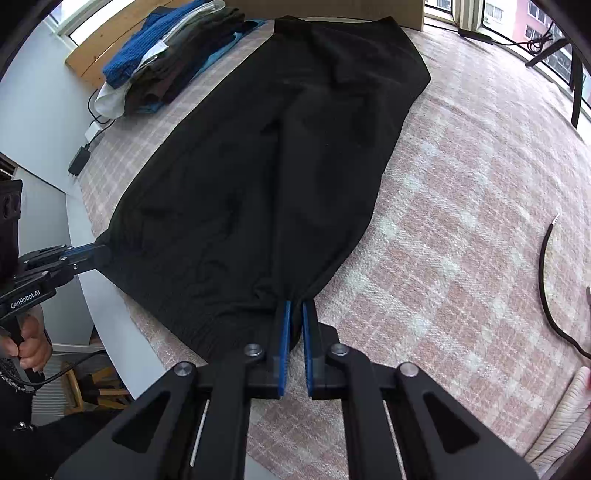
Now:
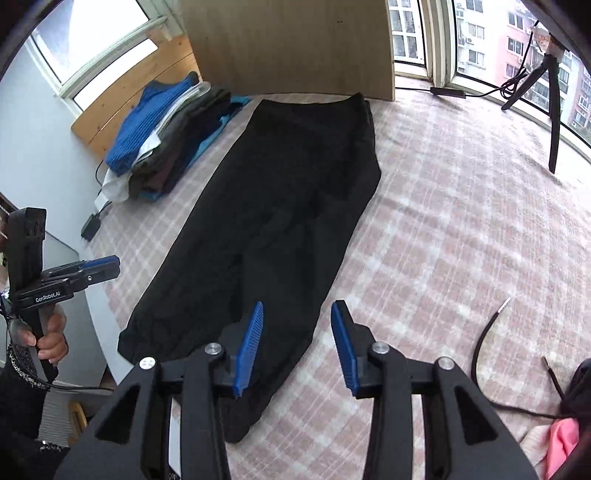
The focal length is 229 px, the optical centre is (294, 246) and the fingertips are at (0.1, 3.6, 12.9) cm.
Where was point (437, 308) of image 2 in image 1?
[500, 204]
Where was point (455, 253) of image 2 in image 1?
[506, 156]
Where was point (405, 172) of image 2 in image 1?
[445, 81]
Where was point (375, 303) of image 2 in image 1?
[438, 188]
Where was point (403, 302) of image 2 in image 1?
[467, 192]
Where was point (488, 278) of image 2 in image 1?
[538, 189]
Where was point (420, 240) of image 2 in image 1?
[472, 137]
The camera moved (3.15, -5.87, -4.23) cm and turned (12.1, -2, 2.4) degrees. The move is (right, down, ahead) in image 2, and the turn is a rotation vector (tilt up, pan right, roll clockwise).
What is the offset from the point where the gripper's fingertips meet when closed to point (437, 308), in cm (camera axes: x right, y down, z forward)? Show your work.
Same point in image 1: (500, 204)
Lens distortion: too large to triangulate
Depth by eye ≈ 14.5 cm
Right of the camera ≈ 10.9 cm
Down from the camera ≈ 4.7 cm
Offset = (right, down, depth) - fingertips = (10.9, 4.7, 14.5) - (0.1, 3.6, 12.9) = (10.8, 1.1, 1.6) cm
Would the fingertips close on that exact spot? no
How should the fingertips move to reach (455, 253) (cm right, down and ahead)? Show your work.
Same point in image 1: (506, 156)
Lens distortion: too large to triangulate
Depth by eye ≈ 15.7 cm
Right of the camera ≈ 13.5 cm
Down from the camera ≈ 0.6 cm
Offset = (right, down, depth) - fingertips = (13.5, 0.6, 15.7) - (0.1, 3.6, 12.9) = (13.4, -3.0, 2.8) cm
Would the fingertips close on that exact spot? no
